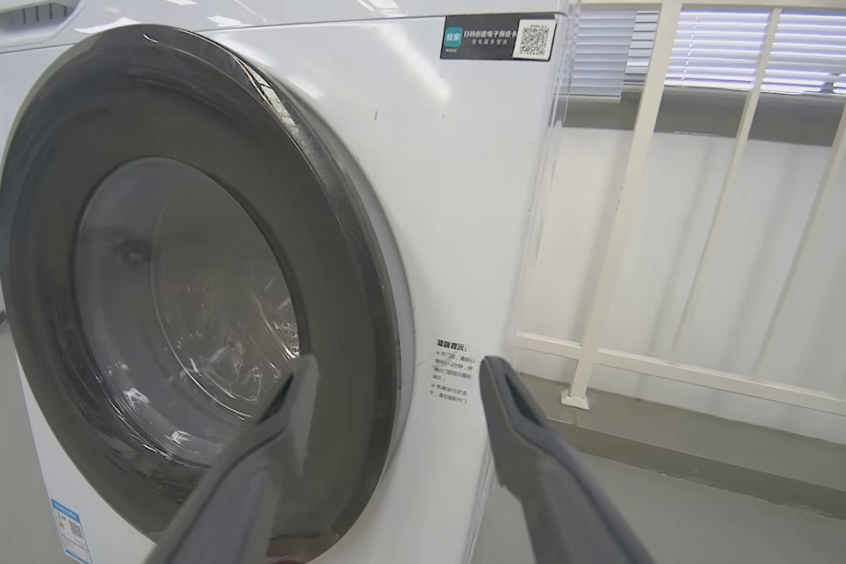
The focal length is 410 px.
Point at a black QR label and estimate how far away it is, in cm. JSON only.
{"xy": [499, 37], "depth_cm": 24.4}
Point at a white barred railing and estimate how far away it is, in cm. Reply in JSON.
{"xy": [689, 251], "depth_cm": 112.6}
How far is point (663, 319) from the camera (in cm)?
119.3
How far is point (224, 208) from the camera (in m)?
0.366
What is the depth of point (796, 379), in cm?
107.3
